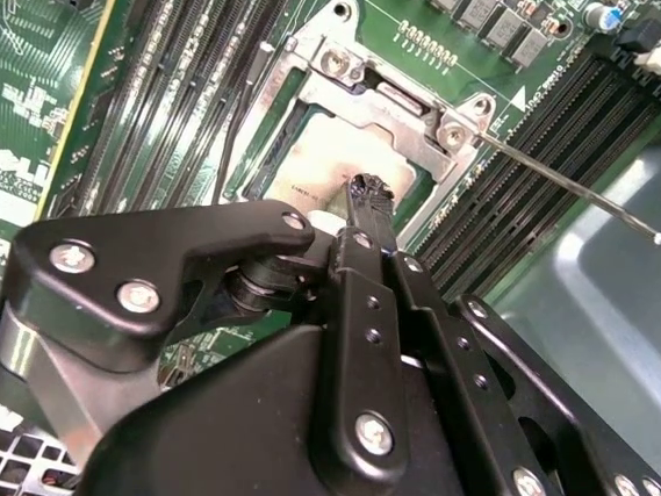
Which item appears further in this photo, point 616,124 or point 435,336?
point 616,124

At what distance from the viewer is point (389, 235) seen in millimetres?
140

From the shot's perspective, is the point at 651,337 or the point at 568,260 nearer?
the point at 651,337

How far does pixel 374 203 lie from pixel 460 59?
2.09 inches

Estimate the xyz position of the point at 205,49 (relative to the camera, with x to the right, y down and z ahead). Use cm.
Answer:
(-3.8, -6.0, 13.6)

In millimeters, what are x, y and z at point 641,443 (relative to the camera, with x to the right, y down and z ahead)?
(88, 55, 131)

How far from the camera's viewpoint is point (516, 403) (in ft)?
0.342

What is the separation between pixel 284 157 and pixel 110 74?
0.184 feet

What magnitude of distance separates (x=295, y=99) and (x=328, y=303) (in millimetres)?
75

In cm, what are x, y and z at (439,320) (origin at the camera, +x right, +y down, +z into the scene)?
(2.4, 1.6, 10.0)

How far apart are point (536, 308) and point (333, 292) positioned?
0.387 feet

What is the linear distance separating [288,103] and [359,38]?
30mm

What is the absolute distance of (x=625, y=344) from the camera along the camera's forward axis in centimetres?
14.8

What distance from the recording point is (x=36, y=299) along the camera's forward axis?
0.064m

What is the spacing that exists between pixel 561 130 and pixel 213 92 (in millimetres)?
117

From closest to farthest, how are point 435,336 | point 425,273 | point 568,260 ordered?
point 435,336
point 425,273
point 568,260

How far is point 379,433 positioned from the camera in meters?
0.064

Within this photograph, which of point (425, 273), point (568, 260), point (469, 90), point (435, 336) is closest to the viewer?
point (435, 336)

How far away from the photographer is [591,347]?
156 mm

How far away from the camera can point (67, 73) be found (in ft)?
0.455

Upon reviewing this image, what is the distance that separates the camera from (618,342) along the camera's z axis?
0.150m

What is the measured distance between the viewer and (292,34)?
13.7 centimetres

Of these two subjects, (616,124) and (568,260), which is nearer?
(616,124)
